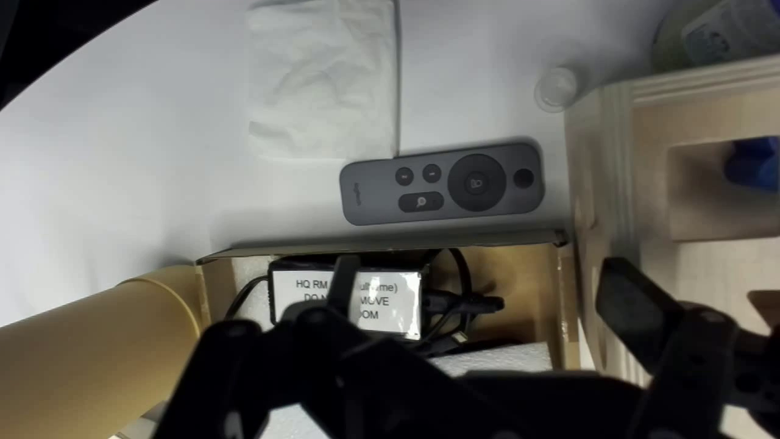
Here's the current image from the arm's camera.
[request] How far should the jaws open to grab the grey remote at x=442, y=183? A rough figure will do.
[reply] About 5 cm across.
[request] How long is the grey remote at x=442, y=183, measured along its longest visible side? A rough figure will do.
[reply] It comes to about 14 cm.
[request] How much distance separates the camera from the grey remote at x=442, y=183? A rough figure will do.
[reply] Close to 31 cm.
